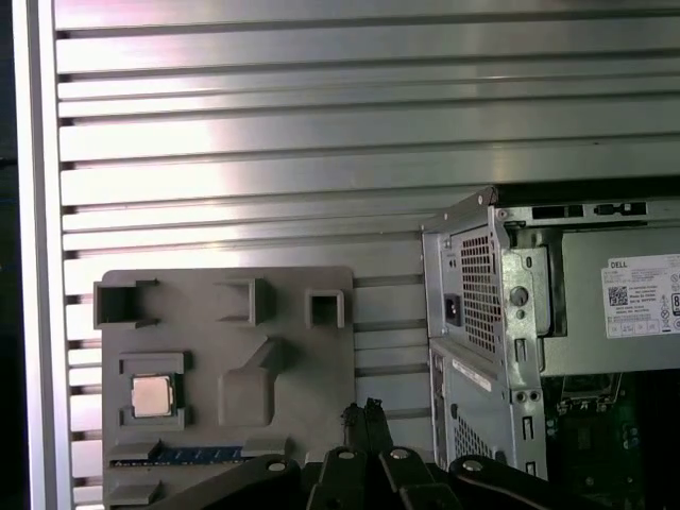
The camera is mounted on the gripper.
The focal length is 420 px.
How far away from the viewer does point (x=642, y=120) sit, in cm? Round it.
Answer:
Somewhere near 39 cm.
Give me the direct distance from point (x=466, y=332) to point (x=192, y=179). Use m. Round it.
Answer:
It comes to 0.27 m.
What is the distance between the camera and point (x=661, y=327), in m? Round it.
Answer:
I'd say 0.22 m.
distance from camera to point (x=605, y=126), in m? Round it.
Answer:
The depth is 0.39 m.
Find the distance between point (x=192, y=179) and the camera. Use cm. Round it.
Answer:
It's 38 cm away.
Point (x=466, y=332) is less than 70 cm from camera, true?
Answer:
yes
